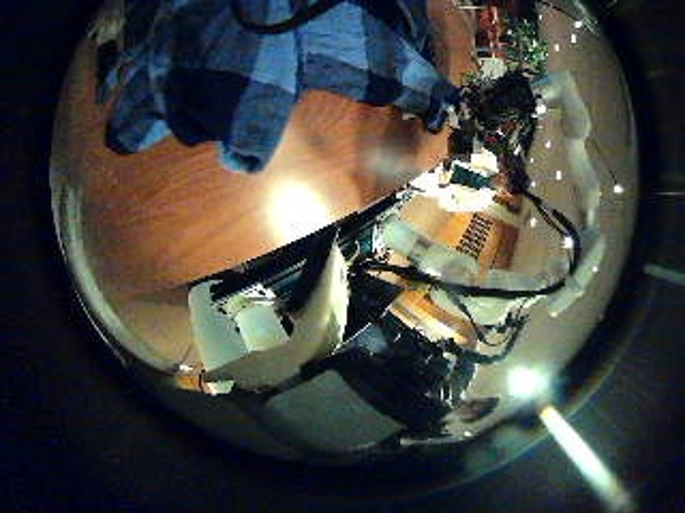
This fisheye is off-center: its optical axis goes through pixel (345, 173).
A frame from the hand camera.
The depth of the spot at pixel (401, 304) is 3.513 m.
The distance of the spot at pixel (290, 268) from the spot at pixel (305, 58) is about 0.373 m.
In camera coordinates, the spot at pixel (305, 58) has a depth of 0.135 m.
Comparing the spot at pixel (452, 172) and the spot at pixel (238, 165), the smaller distance from the camera belongs to the spot at pixel (238, 165).
Of the spot at pixel (290, 268) and the spot at pixel (268, 206), the camera is farther from the spot at pixel (290, 268).
